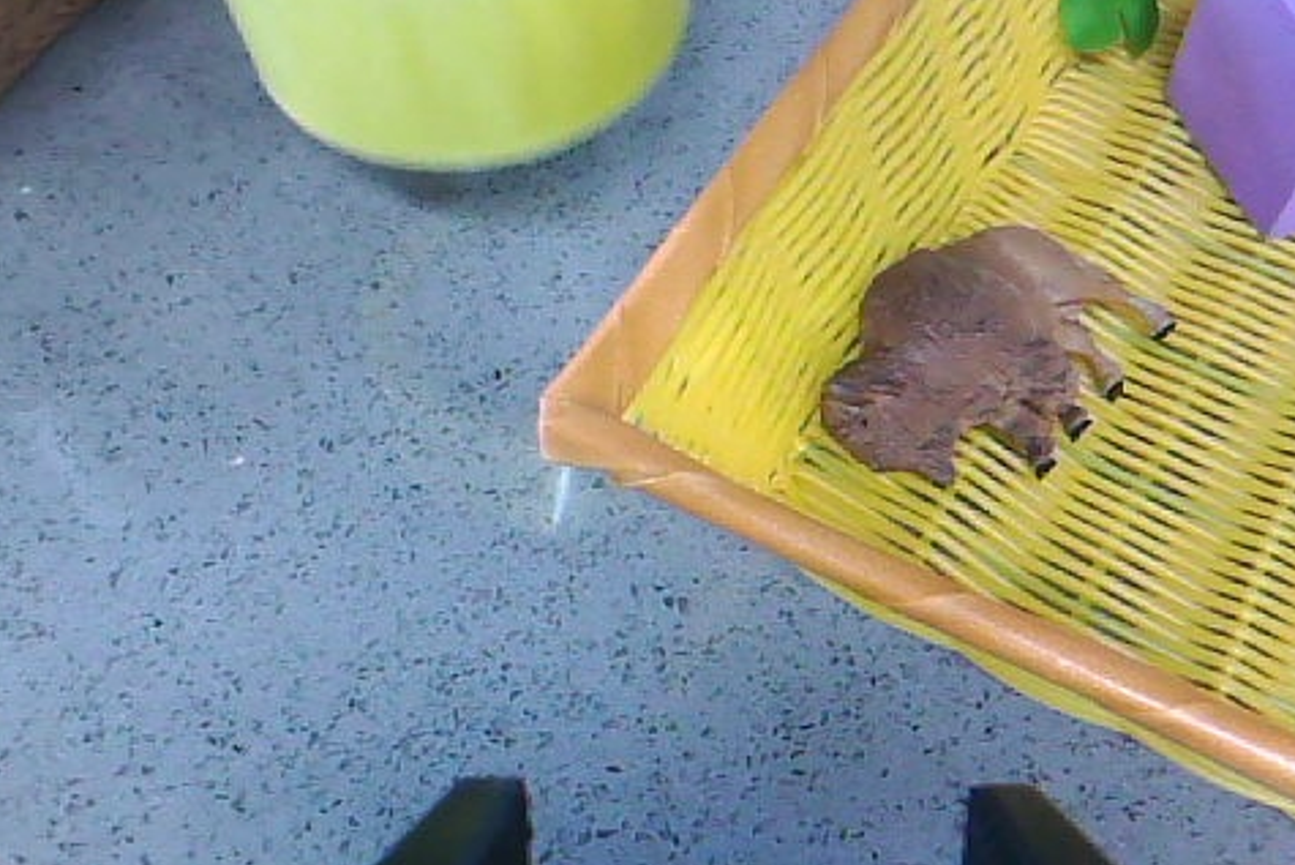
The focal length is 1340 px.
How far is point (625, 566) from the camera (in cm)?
32.1
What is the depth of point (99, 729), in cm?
30.0
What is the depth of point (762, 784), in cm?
29.4
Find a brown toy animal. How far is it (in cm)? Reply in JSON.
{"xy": [977, 336], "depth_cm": 31.1}
